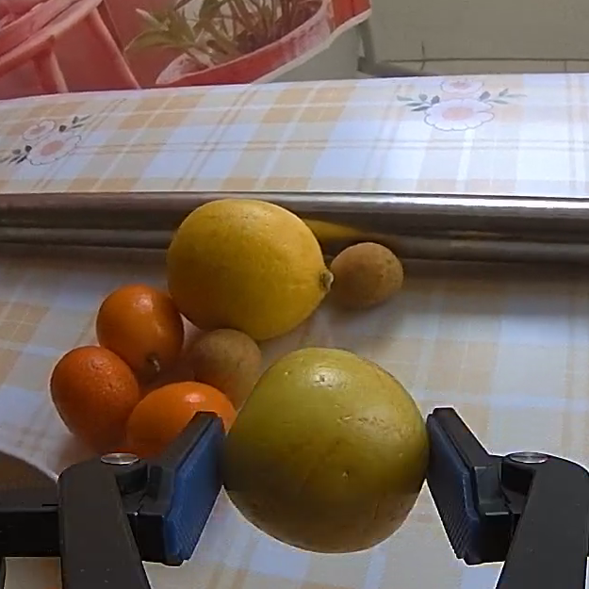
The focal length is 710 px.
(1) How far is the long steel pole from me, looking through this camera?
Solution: About 286 millimetres
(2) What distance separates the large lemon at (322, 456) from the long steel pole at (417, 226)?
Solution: About 179 millimetres
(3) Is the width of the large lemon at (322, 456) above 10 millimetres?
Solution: Yes
